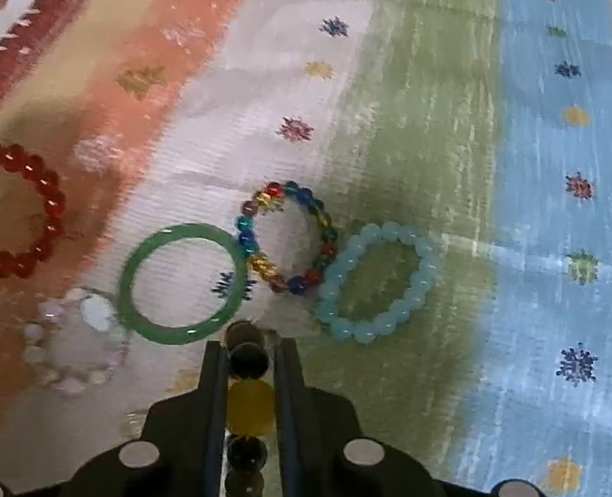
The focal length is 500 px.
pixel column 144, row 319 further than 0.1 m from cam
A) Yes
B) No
A)
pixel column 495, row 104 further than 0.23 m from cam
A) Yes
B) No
A)
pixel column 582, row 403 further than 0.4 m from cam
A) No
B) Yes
A)
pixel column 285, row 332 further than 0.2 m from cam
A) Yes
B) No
A)
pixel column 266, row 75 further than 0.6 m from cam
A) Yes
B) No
B)
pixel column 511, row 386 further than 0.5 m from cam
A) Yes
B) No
B)
